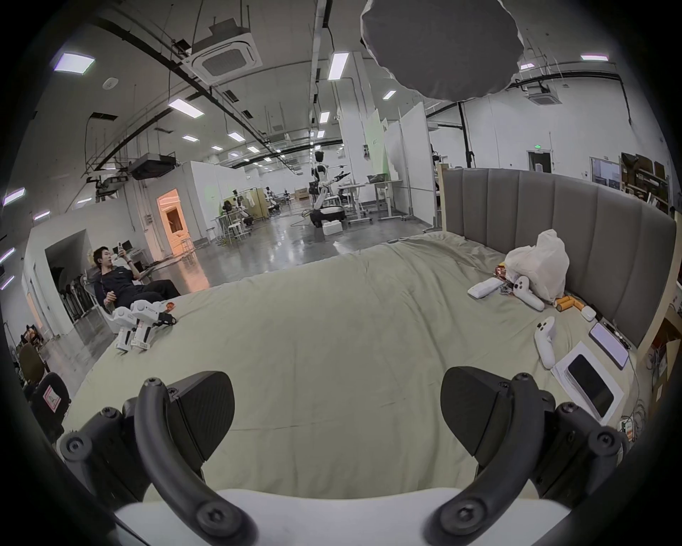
What's the depth to the point at (169, 268) in mm? -> 4215 mm
Please give distance of the point at (485, 179) from the point at (263, 139). I need it in mm. -> 7833 mm
Quick one: how much further out is the point at (263, 139) than the point at (396, 349) in mm? -> 5594 mm
Give me the depth of the point at (485, 179). I need it in mm. -> 643 mm
How far would I have to move to get from the point at (291, 343) to the point at (396, 349) in a straight line in mm? -> 261 mm
what is distance of the point at (300, 221) to the camera
I need it in mm. -> 5021 mm
